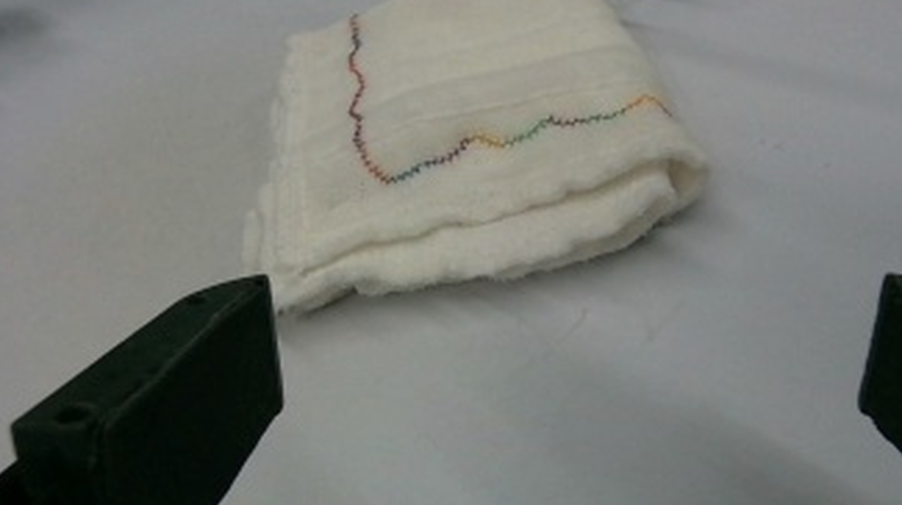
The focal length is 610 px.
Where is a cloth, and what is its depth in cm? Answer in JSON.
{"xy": [487, 148], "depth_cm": 18.8}
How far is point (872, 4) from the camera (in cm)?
21.2
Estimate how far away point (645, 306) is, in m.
0.158
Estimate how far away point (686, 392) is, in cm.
14.1
